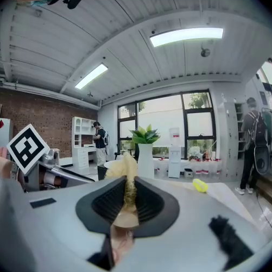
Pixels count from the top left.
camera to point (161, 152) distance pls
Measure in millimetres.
2713 mm.
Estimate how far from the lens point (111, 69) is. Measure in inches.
71.4 in.
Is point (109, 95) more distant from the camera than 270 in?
No.
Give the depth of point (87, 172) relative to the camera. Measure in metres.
2.339 m.
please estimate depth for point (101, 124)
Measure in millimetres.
3644 mm.
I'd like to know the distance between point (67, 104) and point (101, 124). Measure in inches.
66.3 in.
